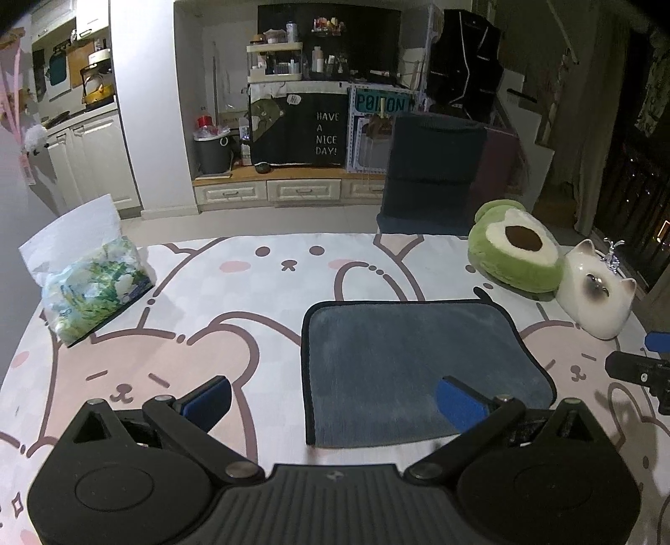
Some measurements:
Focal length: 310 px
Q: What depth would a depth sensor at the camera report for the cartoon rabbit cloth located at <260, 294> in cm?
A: 42.6
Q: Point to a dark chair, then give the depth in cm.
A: <431, 176>, 106.8 centimetres
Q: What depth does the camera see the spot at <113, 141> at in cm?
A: 146.1
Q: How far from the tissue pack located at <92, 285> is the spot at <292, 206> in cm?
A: 179.2
